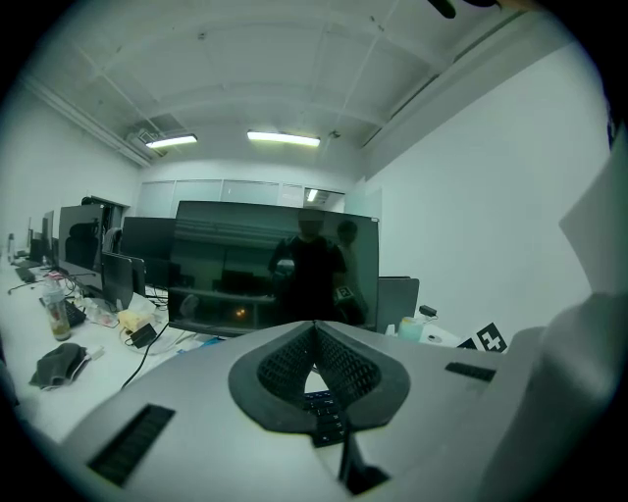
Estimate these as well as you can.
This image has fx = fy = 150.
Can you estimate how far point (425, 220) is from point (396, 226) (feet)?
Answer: About 1.6 ft
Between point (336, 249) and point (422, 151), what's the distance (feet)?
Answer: About 7.2 ft
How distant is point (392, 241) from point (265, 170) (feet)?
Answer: About 10.0 ft
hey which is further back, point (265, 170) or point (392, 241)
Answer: Point (265, 170)
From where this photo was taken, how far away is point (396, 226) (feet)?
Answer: About 6.6 ft
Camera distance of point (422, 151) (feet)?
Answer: About 4.9 ft
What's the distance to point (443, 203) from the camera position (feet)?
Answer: About 4.2 ft
